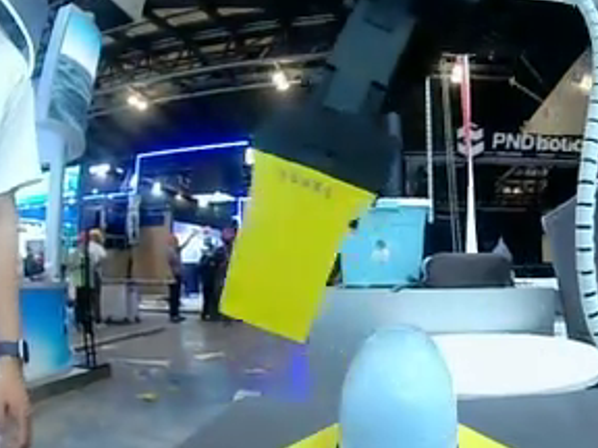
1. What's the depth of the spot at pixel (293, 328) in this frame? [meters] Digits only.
0.104
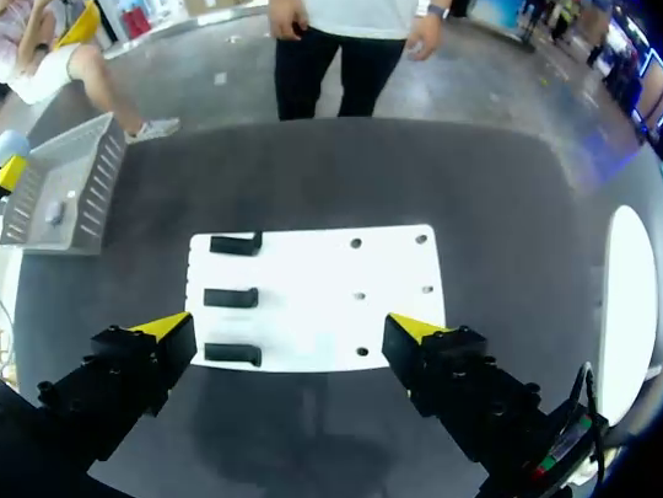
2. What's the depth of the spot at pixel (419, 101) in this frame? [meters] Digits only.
1.282
